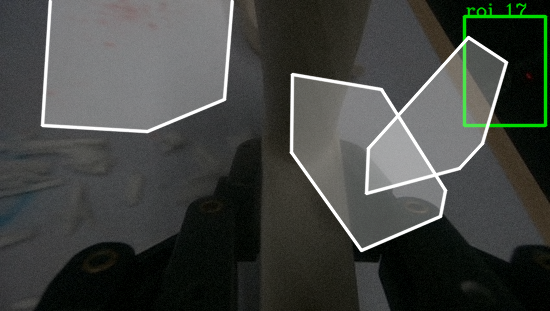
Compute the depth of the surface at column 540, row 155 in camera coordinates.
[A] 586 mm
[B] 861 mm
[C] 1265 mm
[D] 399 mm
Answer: [C] 1265 mm
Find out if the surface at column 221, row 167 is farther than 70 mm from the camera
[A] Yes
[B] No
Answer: [A] Yes
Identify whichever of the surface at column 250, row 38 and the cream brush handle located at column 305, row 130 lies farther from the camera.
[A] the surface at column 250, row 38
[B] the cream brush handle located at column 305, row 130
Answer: [A] the surface at column 250, row 38
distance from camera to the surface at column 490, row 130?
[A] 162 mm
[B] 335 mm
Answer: [B] 335 mm
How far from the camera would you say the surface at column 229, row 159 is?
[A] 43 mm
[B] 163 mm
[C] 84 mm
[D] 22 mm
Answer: [B] 163 mm
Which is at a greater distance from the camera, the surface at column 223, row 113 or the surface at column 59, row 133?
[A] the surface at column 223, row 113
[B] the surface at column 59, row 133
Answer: [A] the surface at column 223, row 113
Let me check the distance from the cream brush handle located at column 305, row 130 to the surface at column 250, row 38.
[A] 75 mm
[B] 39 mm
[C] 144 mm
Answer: [C] 144 mm
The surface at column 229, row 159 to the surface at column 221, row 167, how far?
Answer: 7 mm
